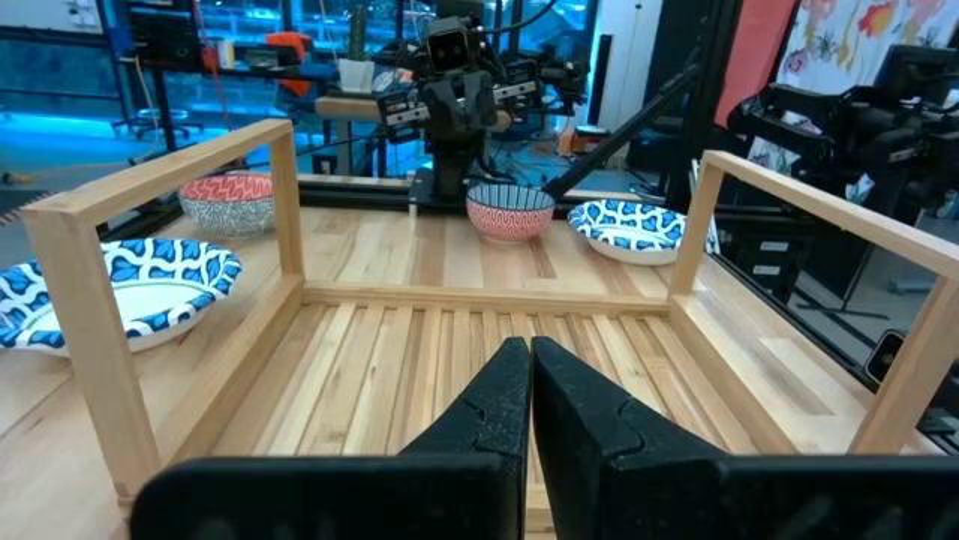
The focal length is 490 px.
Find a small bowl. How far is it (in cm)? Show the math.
Pixel: (525, 219)
Endpoints: (468, 213), (552, 213)
Size in pixels = 552 - 468 = 84 px
Actual size ≈ 10.9 cm
Distance = focal length × actual size / size in pixels = 490 × 10.9 / 84 = 63.6 cm
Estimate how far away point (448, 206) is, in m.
0.730
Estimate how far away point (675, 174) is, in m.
0.759
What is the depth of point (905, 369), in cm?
23.6
